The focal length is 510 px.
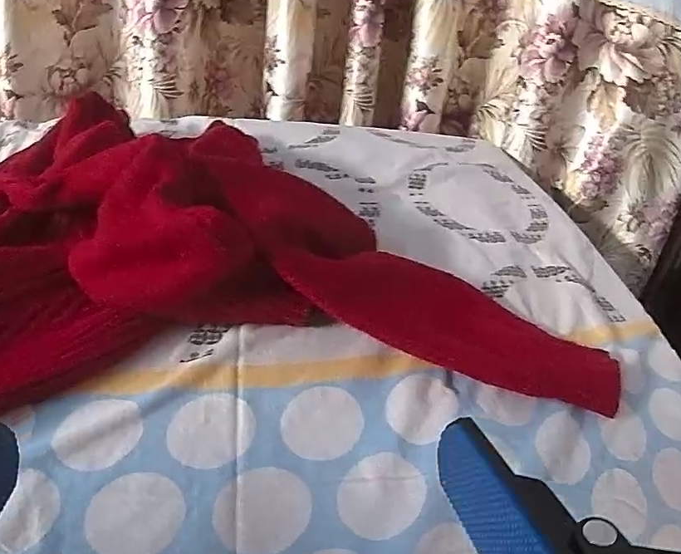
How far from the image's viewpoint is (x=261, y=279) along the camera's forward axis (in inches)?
12.34

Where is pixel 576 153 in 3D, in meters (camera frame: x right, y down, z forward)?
(0.372, -0.184, 0.716)

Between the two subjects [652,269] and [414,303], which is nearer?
[414,303]

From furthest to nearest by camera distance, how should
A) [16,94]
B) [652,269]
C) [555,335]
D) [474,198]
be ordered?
1. [652,269]
2. [16,94]
3. [474,198]
4. [555,335]

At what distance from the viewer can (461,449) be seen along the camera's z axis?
112mm

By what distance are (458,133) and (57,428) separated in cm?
78.8

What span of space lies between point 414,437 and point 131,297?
7.19 inches

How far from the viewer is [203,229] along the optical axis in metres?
0.269

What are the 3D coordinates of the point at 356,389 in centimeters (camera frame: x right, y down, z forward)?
(1.1, 6.6, 29.8)

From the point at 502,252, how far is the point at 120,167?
1.081ft

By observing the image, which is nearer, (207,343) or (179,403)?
(179,403)

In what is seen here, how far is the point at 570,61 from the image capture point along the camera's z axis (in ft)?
2.100

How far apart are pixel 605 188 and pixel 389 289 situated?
1.859ft

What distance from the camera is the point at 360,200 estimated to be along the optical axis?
48.9 centimetres

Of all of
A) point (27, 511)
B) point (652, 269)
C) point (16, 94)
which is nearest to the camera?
point (27, 511)

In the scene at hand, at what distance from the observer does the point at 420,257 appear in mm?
424

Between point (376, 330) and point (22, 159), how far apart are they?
0.341m

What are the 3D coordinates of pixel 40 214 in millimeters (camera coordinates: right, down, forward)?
(-232, -50, 349)

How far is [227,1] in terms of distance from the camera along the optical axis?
2.375ft

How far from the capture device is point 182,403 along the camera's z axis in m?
0.267

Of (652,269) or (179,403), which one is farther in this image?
(652,269)

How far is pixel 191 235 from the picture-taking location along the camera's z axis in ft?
0.892

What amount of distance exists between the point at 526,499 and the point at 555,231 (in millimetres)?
476
